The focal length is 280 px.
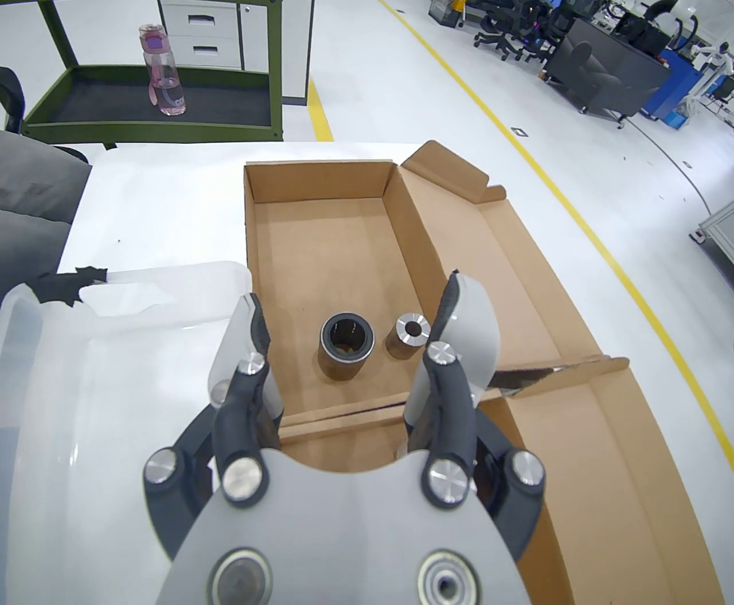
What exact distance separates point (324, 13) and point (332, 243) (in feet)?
11.496

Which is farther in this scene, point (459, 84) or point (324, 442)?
point (459, 84)

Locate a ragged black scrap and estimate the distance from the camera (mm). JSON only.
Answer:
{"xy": [62, 285], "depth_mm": 217}

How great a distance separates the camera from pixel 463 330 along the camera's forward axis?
0.095 metres

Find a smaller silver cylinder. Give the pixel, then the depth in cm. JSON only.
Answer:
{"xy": [408, 334], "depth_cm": 28.7}

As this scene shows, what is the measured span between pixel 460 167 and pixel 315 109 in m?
1.571

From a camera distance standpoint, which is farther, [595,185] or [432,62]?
[432,62]

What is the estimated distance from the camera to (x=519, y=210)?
1.496m

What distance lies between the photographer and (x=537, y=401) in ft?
0.898

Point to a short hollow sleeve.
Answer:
[347, 346]

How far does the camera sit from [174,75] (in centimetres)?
71.9

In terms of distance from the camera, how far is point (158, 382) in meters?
0.280

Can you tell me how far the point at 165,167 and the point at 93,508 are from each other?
17.60 inches

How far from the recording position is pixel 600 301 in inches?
49.78

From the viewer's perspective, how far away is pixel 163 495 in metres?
0.064

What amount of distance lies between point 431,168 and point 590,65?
11.526 ft

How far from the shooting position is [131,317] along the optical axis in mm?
278

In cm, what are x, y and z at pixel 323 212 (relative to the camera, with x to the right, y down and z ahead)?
(-5.2, -12.2, 41.8)

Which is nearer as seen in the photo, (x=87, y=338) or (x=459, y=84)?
(x=87, y=338)

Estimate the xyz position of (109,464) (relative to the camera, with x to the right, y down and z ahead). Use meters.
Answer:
(-0.231, 0.161, 0.239)
